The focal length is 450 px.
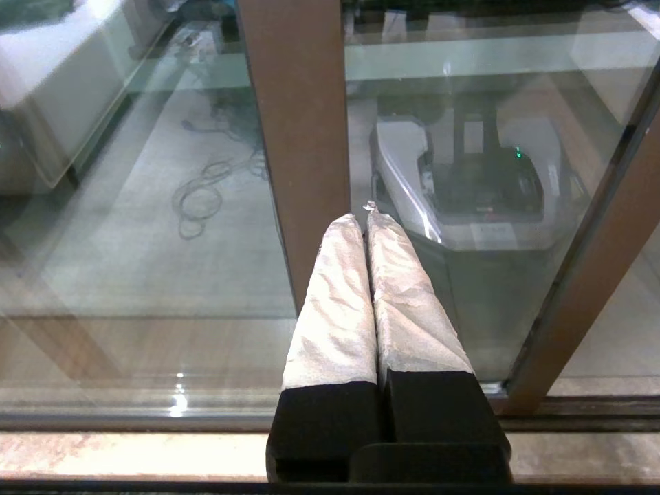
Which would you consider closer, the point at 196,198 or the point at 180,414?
the point at 196,198

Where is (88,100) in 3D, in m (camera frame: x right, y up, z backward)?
(-0.264, 0.160, -0.479)

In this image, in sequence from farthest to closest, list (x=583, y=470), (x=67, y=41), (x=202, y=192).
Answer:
1. (x=583, y=470)
2. (x=202, y=192)
3. (x=67, y=41)

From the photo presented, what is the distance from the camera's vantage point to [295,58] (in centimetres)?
39.1

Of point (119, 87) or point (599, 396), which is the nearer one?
point (119, 87)

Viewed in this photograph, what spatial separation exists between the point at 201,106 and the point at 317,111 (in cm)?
14.7

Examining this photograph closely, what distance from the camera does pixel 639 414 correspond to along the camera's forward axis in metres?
1.000

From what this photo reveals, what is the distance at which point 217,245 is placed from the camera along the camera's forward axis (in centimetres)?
67.3

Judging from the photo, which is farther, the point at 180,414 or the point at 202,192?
the point at 180,414

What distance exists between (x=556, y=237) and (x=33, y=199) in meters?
0.726

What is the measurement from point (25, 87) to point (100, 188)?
15.6 cm

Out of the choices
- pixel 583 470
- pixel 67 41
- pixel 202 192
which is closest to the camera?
pixel 67 41

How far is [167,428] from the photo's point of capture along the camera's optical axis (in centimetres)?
112.1

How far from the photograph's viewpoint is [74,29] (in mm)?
415

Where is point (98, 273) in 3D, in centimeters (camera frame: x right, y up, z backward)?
(-38.5, -4.5, -72.8)

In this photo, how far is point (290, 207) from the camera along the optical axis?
1.727 feet

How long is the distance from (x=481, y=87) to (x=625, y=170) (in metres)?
0.213

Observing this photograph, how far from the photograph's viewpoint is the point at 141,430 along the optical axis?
111.7 cm

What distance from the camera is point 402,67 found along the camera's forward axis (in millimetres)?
457

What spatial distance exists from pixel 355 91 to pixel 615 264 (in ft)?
1.548

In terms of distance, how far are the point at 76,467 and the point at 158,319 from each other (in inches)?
22.70

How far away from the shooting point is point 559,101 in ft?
1.596

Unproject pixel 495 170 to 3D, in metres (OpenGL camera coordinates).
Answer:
(0.205, 0.096, -0.558)
